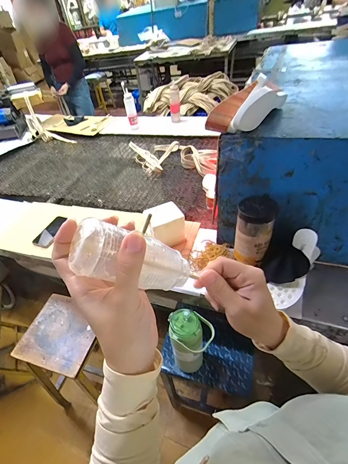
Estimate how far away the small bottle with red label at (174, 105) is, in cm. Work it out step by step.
Endpoints: (173, 83), (175, 122)
Physical size ≈ 23.9 cm
Apparent size = √((175 - 173)² + (122 - 83)²) = 39 px
Focal length ≈ 260 px
Depth = focal length × physical size / apparent size = 260 × 23.9 / 39 = 159.3 cm
